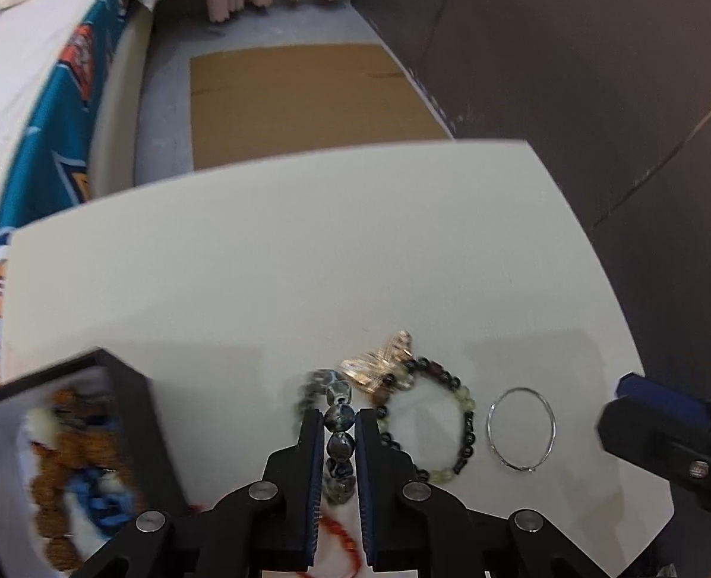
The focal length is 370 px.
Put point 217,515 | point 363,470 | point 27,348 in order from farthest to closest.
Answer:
1. point 27,348
2. point 363,470
3. point 217,515

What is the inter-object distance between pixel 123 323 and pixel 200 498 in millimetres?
103

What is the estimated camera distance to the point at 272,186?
0.748 feet

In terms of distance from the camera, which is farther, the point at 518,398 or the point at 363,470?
the point at 518,398

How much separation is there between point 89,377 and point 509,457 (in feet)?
0.716

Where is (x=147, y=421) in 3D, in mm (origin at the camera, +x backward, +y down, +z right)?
(-134, 57, -92)

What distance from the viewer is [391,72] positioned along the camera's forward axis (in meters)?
1.067

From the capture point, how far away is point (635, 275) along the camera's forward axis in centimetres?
51.8

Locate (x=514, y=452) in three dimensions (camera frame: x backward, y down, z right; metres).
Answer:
(-0.184, 0.093, 0.094)

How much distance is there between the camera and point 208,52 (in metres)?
0.986

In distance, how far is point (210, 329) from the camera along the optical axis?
182mm

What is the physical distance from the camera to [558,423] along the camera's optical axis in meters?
0.196

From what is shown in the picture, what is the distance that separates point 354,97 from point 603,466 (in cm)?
104.8

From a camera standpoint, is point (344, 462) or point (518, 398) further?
point (518, 398)

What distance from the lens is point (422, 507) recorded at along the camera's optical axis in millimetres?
69

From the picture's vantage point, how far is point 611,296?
24.5 centimetres

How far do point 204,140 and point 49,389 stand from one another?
851 mm

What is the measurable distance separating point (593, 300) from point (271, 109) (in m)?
0.912

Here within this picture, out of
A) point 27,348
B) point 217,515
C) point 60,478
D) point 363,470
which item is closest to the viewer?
point 217,515

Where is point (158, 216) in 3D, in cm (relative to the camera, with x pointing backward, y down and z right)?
(-20.4, -4.8, -12.3)

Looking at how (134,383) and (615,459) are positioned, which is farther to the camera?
(615,459)

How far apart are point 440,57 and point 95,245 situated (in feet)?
3.481

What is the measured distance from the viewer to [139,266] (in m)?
0.188
